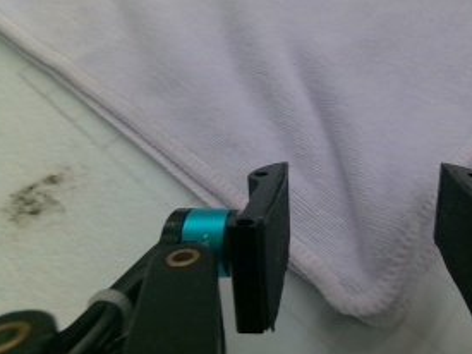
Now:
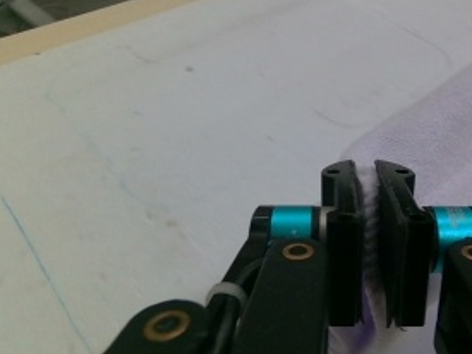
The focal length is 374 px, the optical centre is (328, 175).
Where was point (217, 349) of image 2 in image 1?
on the gripper
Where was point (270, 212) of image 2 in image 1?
on the gripper
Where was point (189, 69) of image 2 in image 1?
out of view
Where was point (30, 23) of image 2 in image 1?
out of view
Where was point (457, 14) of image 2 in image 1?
out of view
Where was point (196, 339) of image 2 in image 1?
on the gripper
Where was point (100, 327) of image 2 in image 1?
out of view
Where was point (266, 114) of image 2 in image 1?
out of view
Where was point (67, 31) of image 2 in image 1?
out of view
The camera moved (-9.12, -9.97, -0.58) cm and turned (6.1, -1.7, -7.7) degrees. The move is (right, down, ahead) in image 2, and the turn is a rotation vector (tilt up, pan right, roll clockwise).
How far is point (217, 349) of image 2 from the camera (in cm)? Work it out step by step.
Match in image 1: it moves with the camera, so can't triangulate
Estimated depth ≈ 5.5 cm
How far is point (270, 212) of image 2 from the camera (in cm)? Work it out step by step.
Match in image 1: it moves with the camera, so can't triangulate
Estimated depth ≈ 8.8 cm
